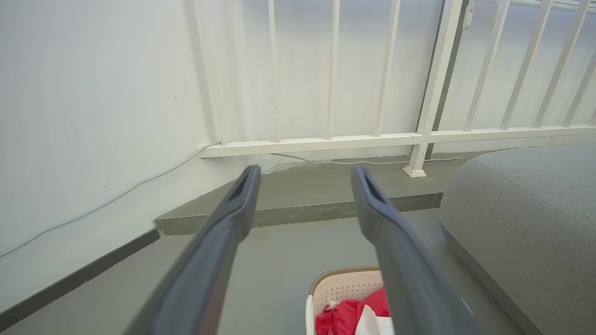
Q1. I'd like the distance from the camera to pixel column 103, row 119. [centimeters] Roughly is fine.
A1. 56 centimeters

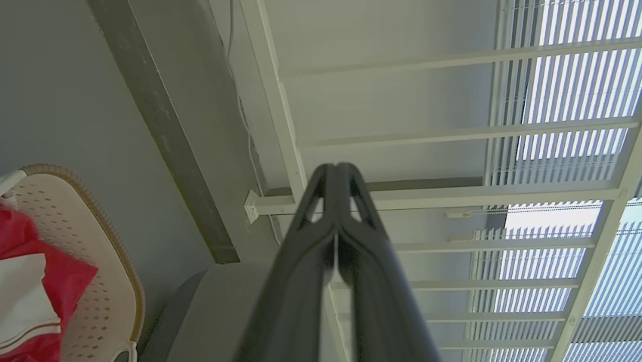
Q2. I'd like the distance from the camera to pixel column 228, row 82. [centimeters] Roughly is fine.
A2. 102 centimeters

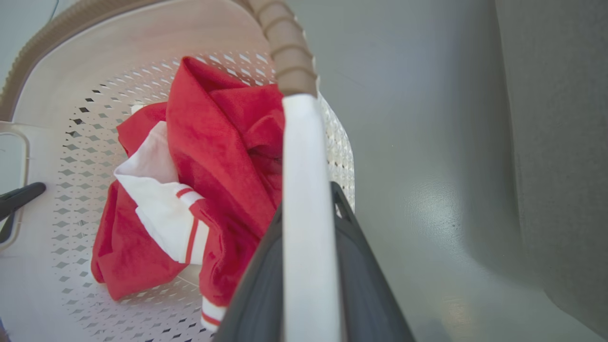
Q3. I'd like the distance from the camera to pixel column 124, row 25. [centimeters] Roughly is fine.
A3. 14 centimeters

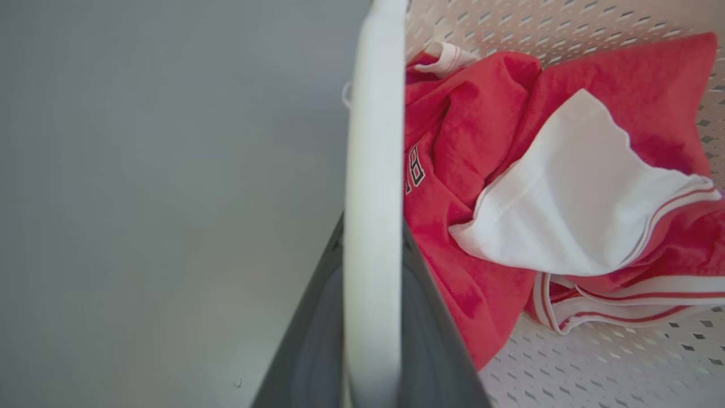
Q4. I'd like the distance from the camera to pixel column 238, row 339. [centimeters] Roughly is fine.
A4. 21 centimeters

